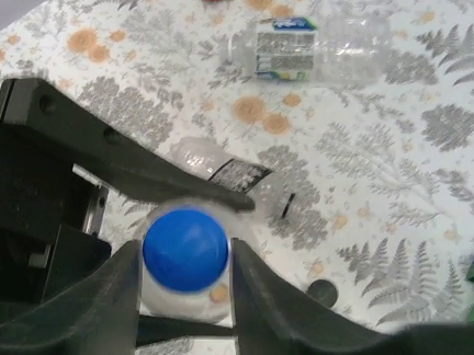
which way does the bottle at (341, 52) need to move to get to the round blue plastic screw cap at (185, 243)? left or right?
Left.

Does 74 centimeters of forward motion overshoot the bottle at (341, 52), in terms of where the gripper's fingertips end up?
Yes.

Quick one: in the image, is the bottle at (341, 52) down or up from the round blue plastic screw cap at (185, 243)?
Up.

